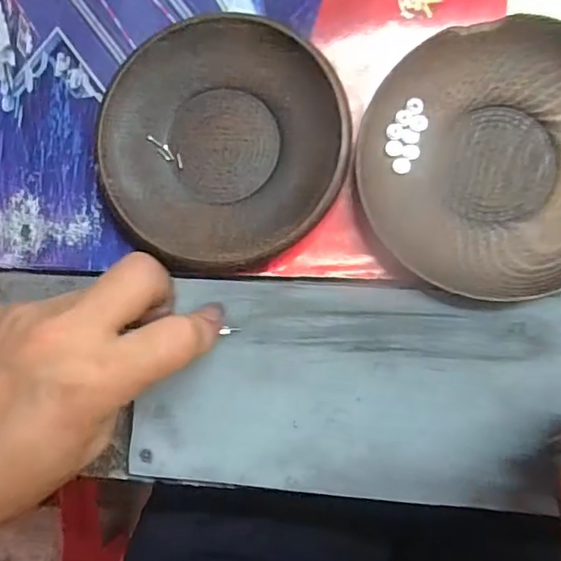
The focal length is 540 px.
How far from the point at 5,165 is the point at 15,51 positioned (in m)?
0.058

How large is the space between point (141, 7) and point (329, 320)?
0.179 meters

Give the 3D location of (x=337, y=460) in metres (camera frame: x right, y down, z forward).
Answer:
(0.024, 0.080, 0.241)

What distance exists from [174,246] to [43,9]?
144 mm

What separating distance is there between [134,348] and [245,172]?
104 mm

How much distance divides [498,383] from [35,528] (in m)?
0.995

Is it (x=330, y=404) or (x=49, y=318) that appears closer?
(x=49, y=318)

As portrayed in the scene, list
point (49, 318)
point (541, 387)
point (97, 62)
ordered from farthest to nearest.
point (97, 62) > point (541, 387) > point (49, 318)

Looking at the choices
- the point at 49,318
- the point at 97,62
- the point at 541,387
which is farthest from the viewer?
the point at 97,62

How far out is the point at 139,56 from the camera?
244 mm

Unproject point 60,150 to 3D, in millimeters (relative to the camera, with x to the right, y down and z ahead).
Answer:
(-111, -66, 262)

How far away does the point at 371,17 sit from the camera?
25.4 centimetres

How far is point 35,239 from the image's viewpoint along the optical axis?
260mm

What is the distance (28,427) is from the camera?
0.579 feet

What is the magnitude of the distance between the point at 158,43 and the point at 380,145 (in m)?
0.112

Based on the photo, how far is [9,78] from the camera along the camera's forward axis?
26.5cm

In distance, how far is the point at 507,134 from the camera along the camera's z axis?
0.810 ft

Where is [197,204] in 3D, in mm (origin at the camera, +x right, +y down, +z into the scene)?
(-40, -36, 251)

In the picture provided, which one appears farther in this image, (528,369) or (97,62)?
(97,62)

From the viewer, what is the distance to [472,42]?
241 mm

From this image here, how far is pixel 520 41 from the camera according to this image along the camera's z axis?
0.241 meters

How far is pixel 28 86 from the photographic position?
26.4 cm
